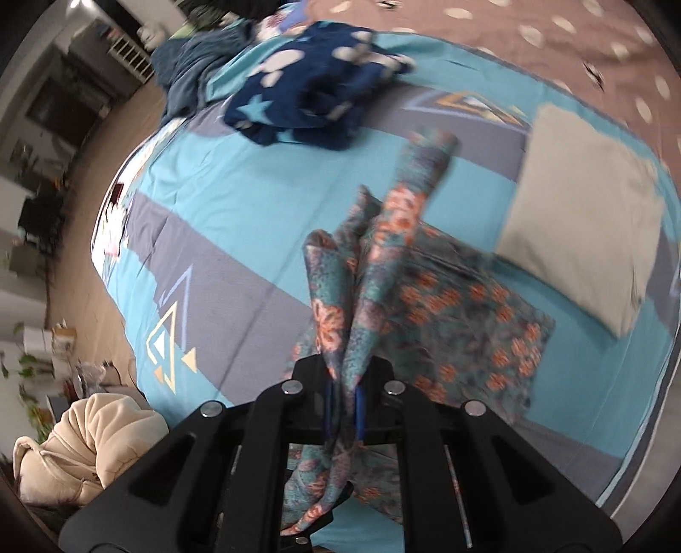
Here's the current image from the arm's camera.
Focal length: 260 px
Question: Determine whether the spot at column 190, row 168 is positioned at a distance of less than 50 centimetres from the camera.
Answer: no

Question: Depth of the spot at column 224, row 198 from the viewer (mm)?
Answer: 397 millimetres

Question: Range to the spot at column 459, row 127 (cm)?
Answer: 30.8 centimetres

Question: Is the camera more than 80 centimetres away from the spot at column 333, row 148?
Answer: no

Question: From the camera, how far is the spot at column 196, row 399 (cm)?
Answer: 32.1 centimetres

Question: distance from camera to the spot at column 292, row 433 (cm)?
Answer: 6.5 centimetres

